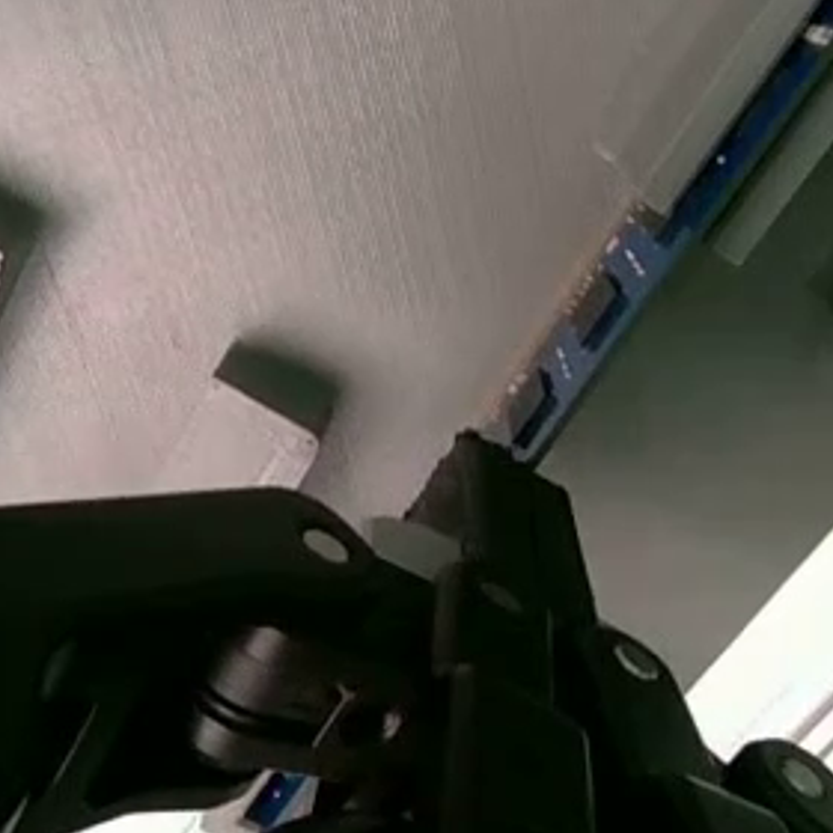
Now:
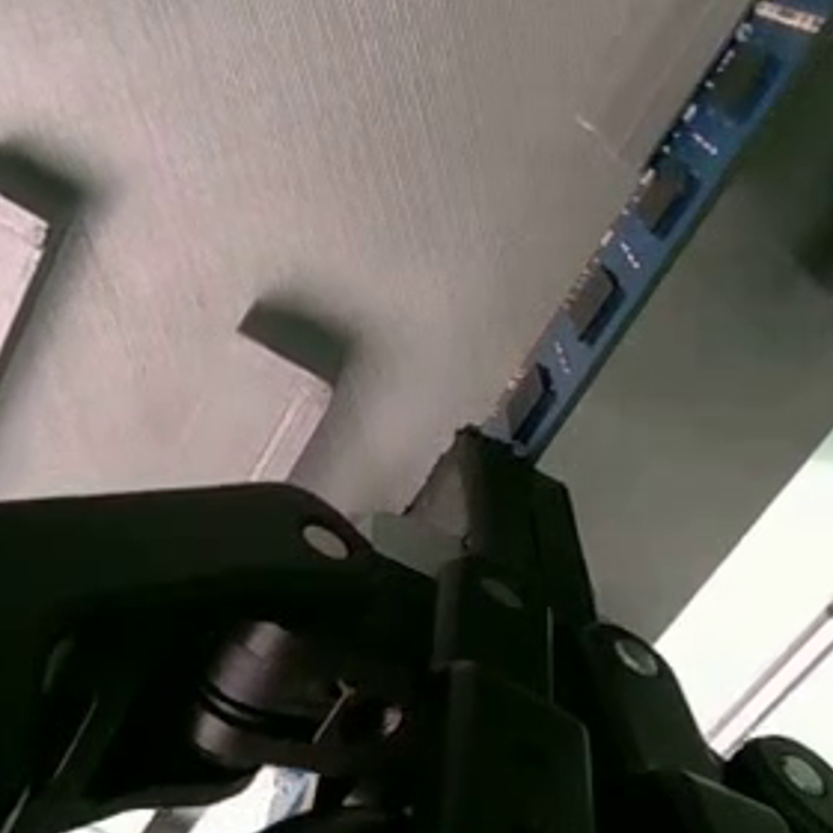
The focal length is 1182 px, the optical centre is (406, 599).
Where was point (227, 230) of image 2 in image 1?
[205, 262]
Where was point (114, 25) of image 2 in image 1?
[79, 33]
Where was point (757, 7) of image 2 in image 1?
[806, 31]
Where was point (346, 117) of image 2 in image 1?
[338, 140]
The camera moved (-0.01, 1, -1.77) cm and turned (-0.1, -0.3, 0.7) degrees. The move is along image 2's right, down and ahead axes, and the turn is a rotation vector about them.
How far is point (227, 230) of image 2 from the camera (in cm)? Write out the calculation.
In image 1: (205, 262)
Lens distortion: small
Corrected for the turn = (205, 262) rotated by (0.1, 0.3, -0.7) degrees = (207, 263)
Disparity in y = 263 − 230 = 33 px
Pixels from centre = 263 − 599 = -336 px
Depth = (focal length × move down − pixels from centre × move ahead) / disparity = (1182 × 1 − (-336) × (-1.77)) / 33 = (1182 − 594.72) / 33 = 587.28 / 33 = 17.8 cm
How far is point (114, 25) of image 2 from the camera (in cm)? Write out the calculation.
In image 1: (79, 33)
Lens distortion: small
Corrected for the turn = (79, 33) rotated by (0.1, 0.3, -0.7) degrees = (78, 35)
Disparity in x = 78 − 114 = -36 px
Pixels from centre = 78 − 406 = -328 px
Depth = (focal length × move right − pixels from centre × move ahead) / disparity = (1182 × (-0.01) − (-328) × (-1.77)) / (-36) = (-11.82 − 580.56) / (-36) = -592.38 / (-36) = 16.5 cm
